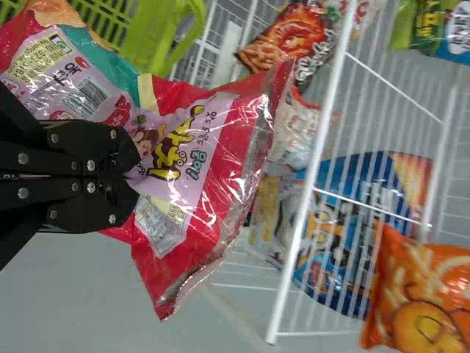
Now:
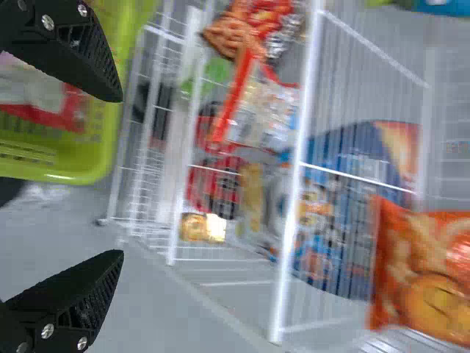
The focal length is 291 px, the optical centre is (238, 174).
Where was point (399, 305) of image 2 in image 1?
[390, 327]
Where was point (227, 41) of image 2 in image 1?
[259, 63]
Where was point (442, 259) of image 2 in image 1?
[435, 290]
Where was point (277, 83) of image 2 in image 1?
[302, 104]
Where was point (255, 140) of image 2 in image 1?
[276, 155]
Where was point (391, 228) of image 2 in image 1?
[392, 255]
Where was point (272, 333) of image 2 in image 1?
[270, 335]
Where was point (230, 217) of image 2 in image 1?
[246, 224]
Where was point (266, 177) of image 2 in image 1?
[282, 191]
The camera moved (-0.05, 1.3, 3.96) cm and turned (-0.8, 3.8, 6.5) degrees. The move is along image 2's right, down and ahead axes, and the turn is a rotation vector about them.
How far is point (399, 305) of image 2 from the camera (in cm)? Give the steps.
Match in image 1: (390, 327)
Lens distortion: small
Corrected for the turn = (390, 327) rotated by (0.8, -3.8, -6.5) degrees = (381, 301)
Shift in x = 381 - 399 = -18 px
Pixels from centre = 381 - 238 = 143 px
Depth = (focal length · move right - pixels from centre · move ahead) / shift = (291 · (-0.05) - 143 · 3.96) / (-18) = (-14.55 - 566.28) / (-18) = -580.83 / (-18) = 32.3 cm
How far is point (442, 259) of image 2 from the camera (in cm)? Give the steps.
Match in image 1: (435, 290)
Lens distortion: small
Corrected for the turn = (435, 290) rotated by (0.8, -3.8, -6.5) degrees = (418, 260)
Shift in x = 418 - 442 = -24 px
Pixels from centre = 418 - 238 = 180 px
Depth = (focal length · move right - pixels from centre · move ahead) / shift = (291 · (-0.05) - 180 · 3.96) / (-24) = (-14.55 - 712.8) / (-24) = -727.35 / (-24) = 30.3 cm
